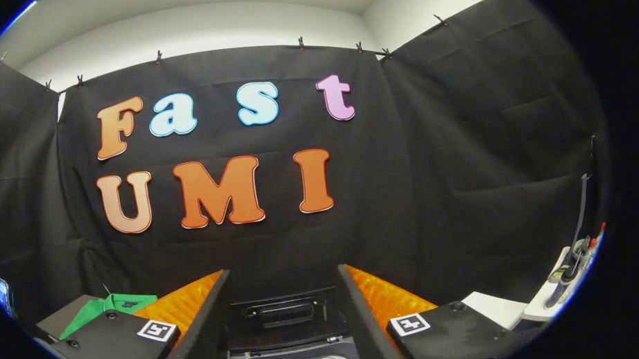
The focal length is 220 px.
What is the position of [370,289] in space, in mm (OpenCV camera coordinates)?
(33, 73, 113)

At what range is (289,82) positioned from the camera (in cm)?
103.3

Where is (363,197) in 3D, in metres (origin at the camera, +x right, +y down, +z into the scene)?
(0.218, 0.100, 1.091)

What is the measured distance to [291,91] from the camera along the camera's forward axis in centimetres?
102.8

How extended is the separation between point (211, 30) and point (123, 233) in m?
1.688

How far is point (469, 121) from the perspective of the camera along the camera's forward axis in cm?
85.3

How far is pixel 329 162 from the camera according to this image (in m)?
1.046

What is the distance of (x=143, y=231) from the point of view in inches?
29.79

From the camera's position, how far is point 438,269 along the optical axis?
0.946 m

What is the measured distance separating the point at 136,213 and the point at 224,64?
3.186ft

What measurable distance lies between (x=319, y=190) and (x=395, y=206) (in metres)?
0.417

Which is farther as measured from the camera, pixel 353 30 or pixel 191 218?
pixel 353 30

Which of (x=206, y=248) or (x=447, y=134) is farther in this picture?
(x=447, y=134)

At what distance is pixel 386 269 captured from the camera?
3.598 feet

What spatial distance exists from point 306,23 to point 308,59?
2.864 feet

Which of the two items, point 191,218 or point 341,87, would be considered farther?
point 341,87

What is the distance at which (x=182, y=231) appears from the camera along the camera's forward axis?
2.695ft

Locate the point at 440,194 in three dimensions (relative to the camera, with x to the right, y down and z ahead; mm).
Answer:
(613, 86, 995)

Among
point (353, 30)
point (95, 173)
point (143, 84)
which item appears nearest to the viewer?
point (95, 173)

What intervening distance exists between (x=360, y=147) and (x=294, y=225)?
54.2 centimetres

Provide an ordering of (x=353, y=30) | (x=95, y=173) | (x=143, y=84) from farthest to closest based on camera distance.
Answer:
(x=353, y=30), (x=143, y=84), (x=95, y=173)

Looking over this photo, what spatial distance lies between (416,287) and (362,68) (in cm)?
151.0

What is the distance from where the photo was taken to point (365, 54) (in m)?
1.238
